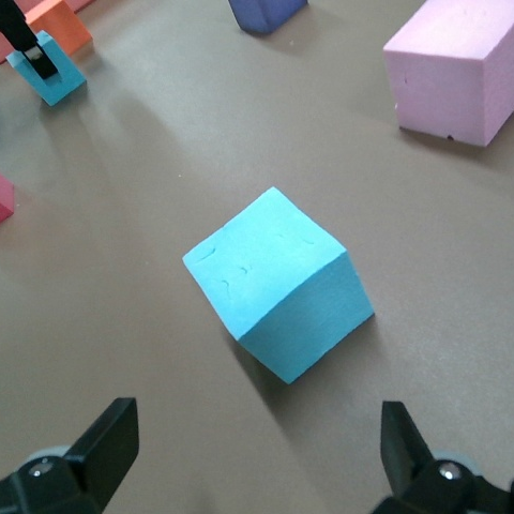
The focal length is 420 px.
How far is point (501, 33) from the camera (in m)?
0.22
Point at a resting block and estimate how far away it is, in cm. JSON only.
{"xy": [280, 281], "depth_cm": 17.9}
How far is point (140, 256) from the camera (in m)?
0.32
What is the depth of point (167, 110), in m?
0.43
